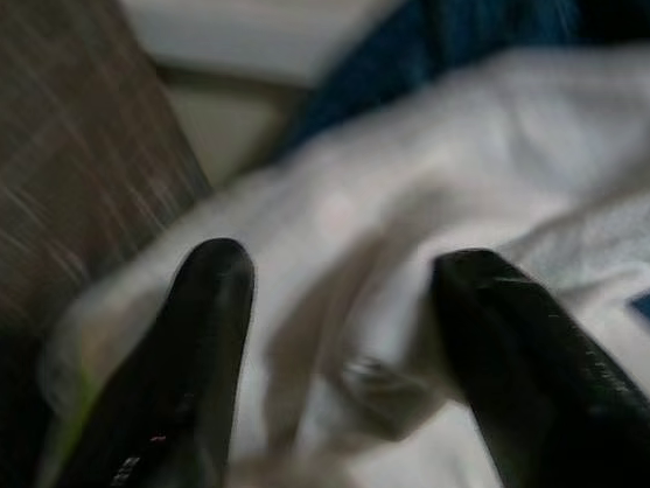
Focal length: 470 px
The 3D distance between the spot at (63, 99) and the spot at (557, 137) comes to 23 cm.
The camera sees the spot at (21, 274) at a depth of 22 cm.
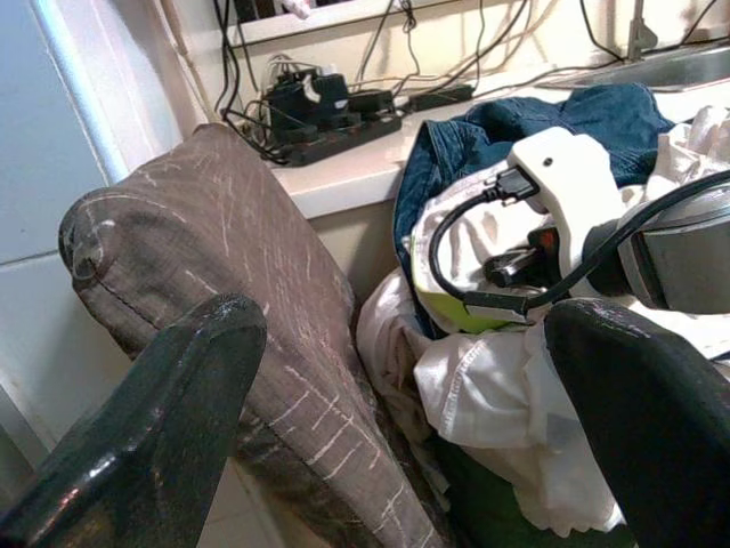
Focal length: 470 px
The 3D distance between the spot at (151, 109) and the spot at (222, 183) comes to 12 cm.
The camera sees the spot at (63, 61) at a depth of 28 cm.
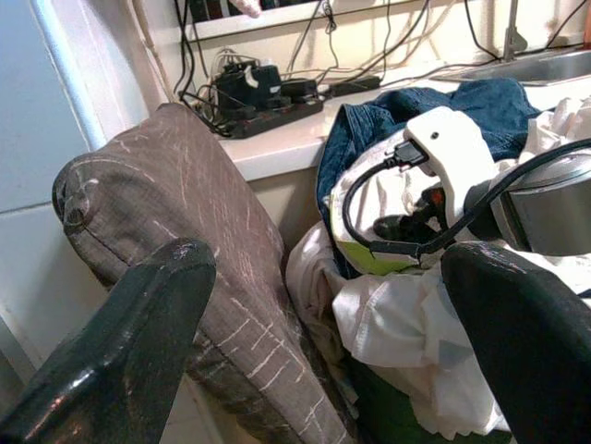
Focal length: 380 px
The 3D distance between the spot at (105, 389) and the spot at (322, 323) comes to 44 cm.
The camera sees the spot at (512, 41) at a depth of 101 cm.
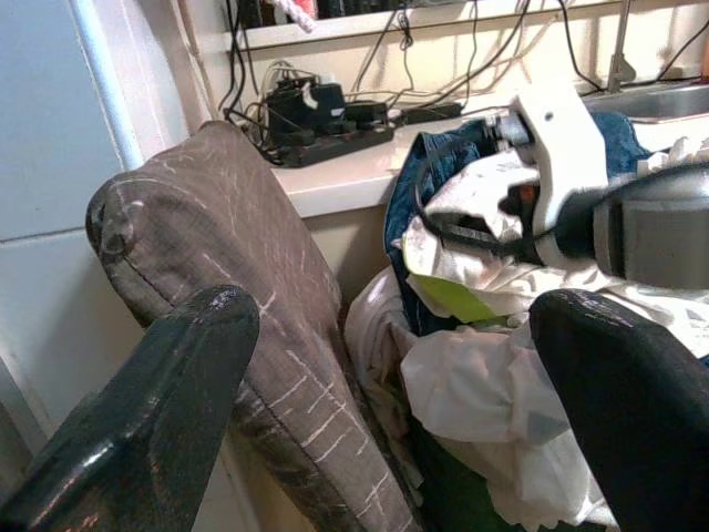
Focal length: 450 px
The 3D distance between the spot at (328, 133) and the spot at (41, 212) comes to 54 cm.
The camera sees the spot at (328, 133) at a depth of 79 cm.
